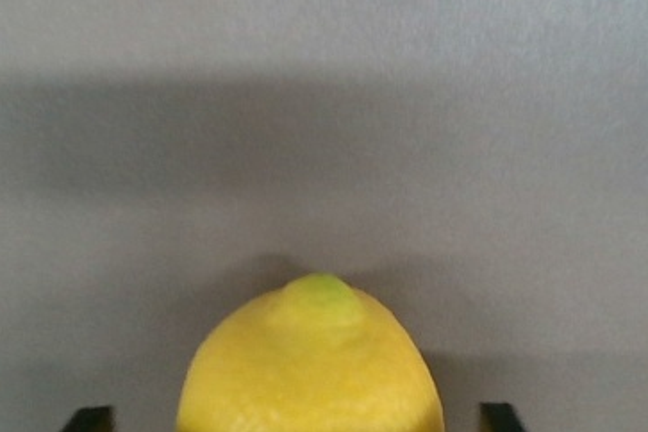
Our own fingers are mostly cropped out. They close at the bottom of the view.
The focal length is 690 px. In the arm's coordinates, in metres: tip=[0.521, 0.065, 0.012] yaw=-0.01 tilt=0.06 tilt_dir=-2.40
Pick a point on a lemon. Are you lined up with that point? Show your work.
Lemon: at (311, 420)
Going straight down, the gripper lands at: (296, 423)
Offset right in the image ≈ 0.006 m
Offset up in the image ≈ 0.017 m
Image right, in the arm's axes = (cos(yaw), sin(yaw)) = (cos(-0.01), sin(-0.01)) = (1.000, -0.010)
Image up, in the arm's axes = (-sin(yaw), cos(yaw)) = (0.010, 1.000)
Move = offset right × image right + offset up × image up = 0.006 × (1.000, -0.010) + 0.017 × (0.010, 1.000) = (0.006, 0.017) m
New position = tip + move = (0.521, 0.065) + (0.006, 0.017) = (0.527, 0.082) m
Distance to move = √(0.006² + 0.017²) = 0.018 m
Lined up (within 0.02 m)? 0.018 < 0.02, so yes
